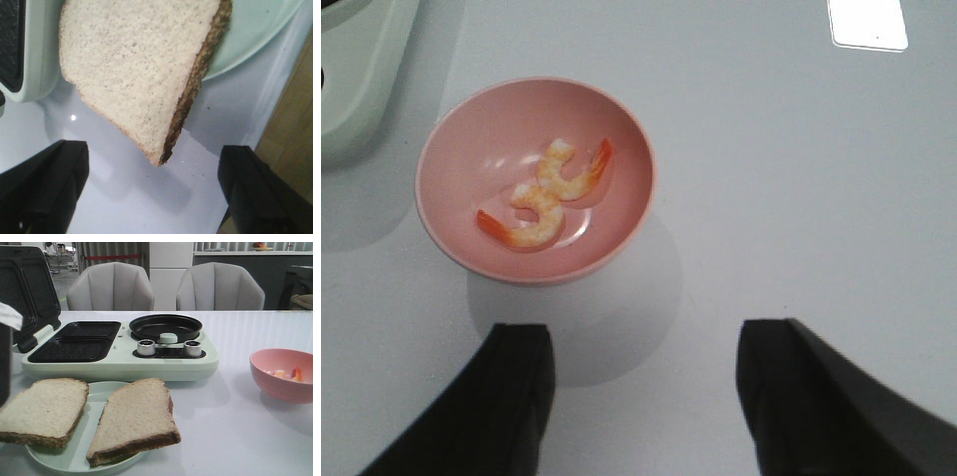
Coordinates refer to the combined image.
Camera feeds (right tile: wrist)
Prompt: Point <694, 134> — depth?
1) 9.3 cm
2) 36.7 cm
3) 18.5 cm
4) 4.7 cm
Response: 2

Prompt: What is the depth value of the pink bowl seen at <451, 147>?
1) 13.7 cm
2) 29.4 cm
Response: 2

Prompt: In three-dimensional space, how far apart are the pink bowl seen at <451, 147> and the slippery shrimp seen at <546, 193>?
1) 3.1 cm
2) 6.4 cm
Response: 2

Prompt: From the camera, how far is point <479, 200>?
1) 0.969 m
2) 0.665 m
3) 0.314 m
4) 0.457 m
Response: 3

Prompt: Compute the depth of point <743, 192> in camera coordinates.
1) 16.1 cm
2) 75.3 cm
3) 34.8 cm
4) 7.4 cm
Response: 3

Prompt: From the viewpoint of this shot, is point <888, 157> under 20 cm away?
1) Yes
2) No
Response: 2

